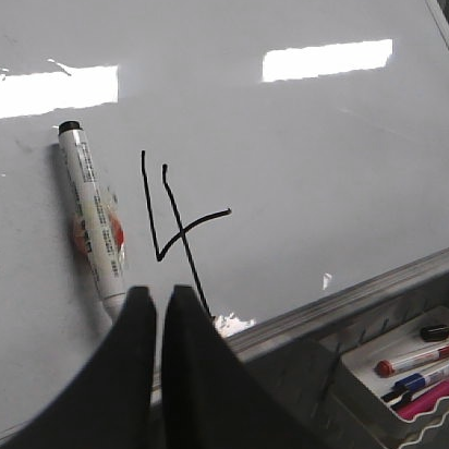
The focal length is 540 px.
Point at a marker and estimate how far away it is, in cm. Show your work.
Location: (100, 245)
Endpoints: (82, 222), (109, 215)
Size in pixels = sqrt((109 - 82)**2 + (222 - 215)**2) = 28 px
Real size ~ 1.7 cm
Distance = focal length * real size / size in pixels = 540 * 1.7 / 28 = 32.8 cm
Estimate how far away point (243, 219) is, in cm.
38.1
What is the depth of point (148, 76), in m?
0.380
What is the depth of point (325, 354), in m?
0.537
